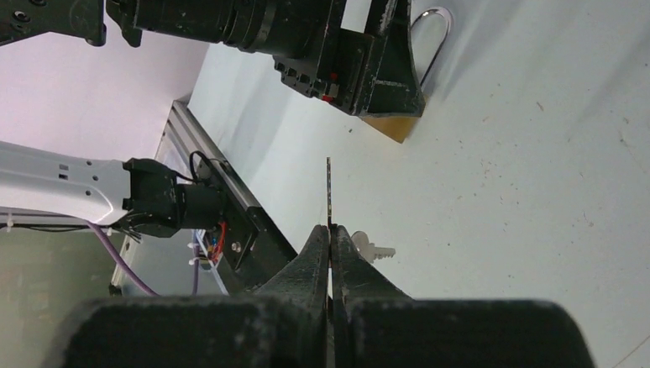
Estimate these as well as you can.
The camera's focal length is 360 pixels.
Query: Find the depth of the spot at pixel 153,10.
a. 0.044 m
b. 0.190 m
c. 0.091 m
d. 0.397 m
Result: b
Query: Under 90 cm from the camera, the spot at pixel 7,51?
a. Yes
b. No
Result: a
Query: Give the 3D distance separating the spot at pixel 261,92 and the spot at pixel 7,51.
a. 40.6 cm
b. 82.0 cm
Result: a
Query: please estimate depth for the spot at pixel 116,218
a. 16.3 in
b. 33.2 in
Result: a
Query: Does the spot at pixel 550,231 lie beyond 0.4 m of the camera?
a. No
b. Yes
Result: a
